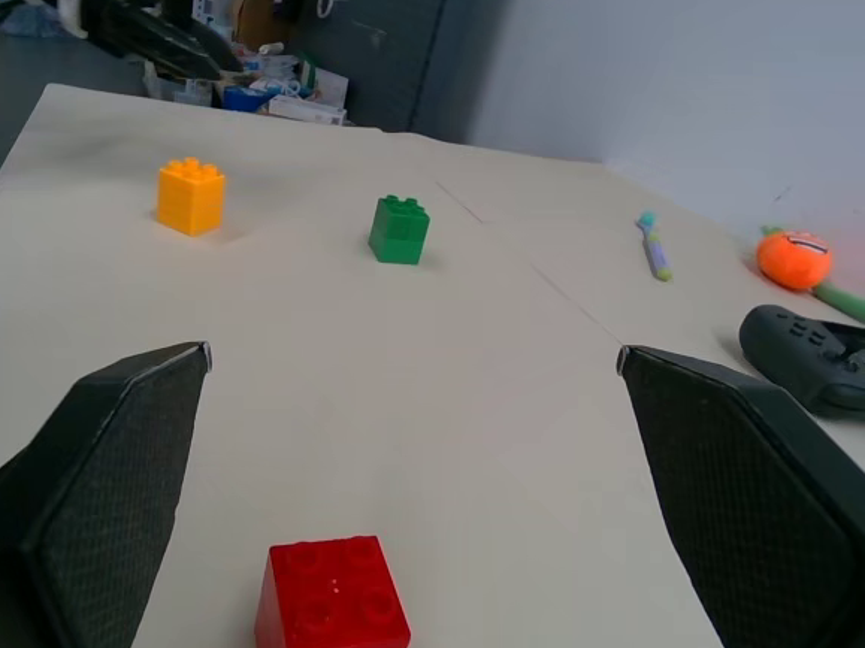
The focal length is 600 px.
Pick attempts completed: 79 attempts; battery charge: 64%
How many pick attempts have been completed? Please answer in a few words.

79 attempts

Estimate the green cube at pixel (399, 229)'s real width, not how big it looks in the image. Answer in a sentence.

The physical width of the green cube at pixel (399, 229) comes out to 1.5 inches.

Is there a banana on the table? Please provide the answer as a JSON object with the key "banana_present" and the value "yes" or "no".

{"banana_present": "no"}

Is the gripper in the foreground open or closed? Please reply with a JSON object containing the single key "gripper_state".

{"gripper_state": "open"}

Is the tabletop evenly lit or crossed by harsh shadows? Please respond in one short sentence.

The tabletop is fairly evenly lit, with only soft shadows.

